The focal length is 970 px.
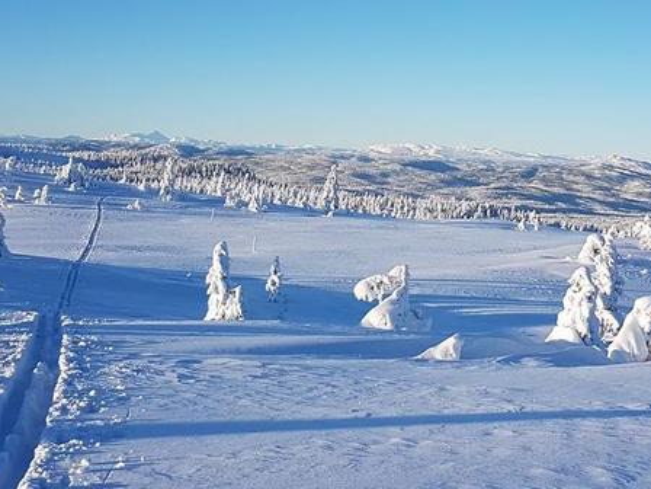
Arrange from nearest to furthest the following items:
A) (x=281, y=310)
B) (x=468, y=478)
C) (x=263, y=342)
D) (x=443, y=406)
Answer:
(x=468, y=478)
(x=443, y=406)
(x=263, y=342)
(x=281, y=310)

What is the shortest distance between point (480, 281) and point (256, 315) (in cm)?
2112

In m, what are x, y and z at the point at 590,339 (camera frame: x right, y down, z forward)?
(8.19, 2.94, 29.52)

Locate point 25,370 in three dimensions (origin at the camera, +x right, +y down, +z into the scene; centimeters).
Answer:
(-591, 248, 1941)

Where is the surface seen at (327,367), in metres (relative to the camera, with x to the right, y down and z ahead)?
(0.06, 2.70, 21.32)

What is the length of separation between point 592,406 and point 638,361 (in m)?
7.77

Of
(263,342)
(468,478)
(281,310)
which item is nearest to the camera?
(468,478)

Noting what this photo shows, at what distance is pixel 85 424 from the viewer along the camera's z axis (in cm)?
1421

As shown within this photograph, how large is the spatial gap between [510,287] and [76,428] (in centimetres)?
4801

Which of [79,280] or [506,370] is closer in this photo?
[506,370]

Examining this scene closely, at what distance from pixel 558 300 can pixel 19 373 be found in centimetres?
4219

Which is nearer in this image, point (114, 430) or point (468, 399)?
point (114, 430)

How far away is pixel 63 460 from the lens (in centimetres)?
1209

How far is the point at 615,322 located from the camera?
31261 mm

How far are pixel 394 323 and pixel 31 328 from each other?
1298 centimetres

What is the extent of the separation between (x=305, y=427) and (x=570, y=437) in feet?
13.1

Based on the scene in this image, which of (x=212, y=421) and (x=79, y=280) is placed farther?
(x=79, y=280)

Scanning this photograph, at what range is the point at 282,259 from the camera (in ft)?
233

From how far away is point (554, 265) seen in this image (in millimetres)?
67937

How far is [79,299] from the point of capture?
38.6 meters

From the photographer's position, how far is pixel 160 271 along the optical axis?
58.2m

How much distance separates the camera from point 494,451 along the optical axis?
1321 cm

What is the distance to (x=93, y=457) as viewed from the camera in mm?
12306
